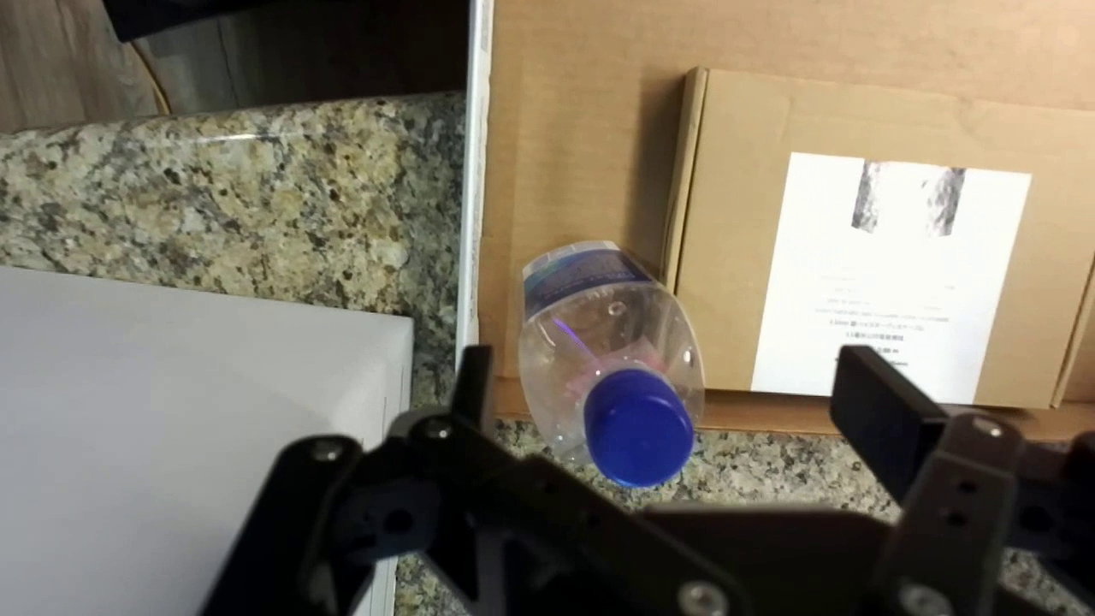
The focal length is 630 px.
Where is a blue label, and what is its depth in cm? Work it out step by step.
Pixel: (583, 270)
Edges: (524, 293), (629, 260)
Size in pixels = sqrt((629 - 524)**2 + (293 - 260)**2) = 110 px
Actual size ~ 4.9 cm
Depth = focal length * actual size / size in pixels = 630 * 4.9 / 110 = 28.1 cm
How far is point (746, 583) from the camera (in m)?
0.08
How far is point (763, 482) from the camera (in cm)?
39.0
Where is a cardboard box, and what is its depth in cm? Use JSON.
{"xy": [861, 189], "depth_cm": 31.6}
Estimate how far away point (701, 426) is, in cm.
32.9
